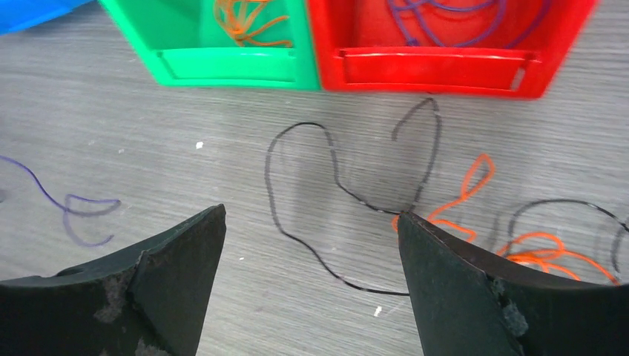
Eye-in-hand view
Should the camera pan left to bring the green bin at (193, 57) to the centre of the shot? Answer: yes
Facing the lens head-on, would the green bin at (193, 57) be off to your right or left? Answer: right
